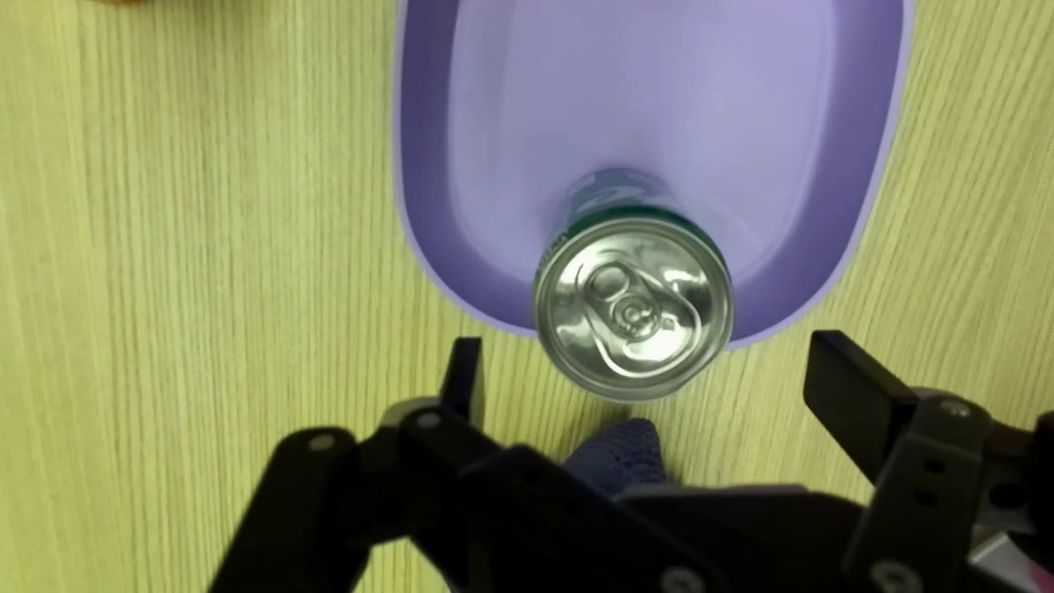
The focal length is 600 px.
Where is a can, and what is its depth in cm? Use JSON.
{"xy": [631, 303], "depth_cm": 16.3}
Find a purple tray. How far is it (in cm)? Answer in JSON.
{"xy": [729, 95], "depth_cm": 24.7}
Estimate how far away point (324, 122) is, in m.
0.26
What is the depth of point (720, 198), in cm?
25.9
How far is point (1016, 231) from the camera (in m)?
0.26
